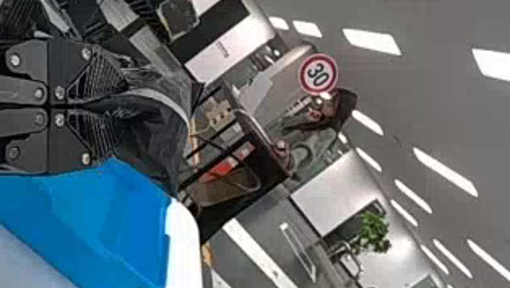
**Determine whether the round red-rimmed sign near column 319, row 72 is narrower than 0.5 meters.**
Yes

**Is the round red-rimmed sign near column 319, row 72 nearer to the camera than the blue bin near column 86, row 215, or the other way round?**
The blue bin

